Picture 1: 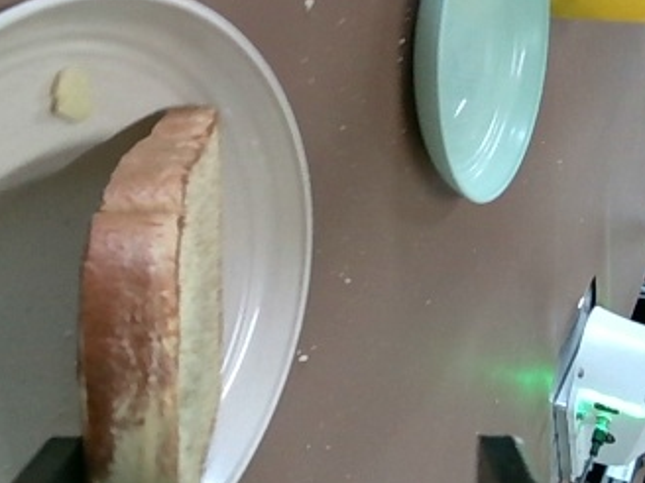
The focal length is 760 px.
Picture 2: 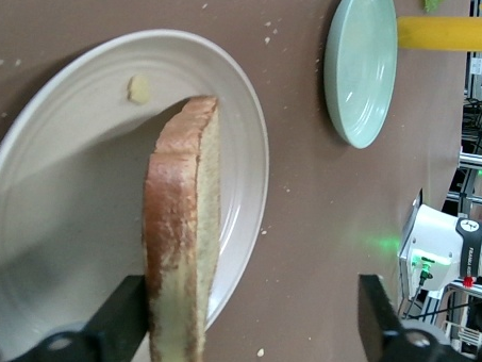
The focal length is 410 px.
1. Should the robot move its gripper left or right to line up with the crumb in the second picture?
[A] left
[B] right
[A] left
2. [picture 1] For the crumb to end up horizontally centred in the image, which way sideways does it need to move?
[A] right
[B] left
[A] right
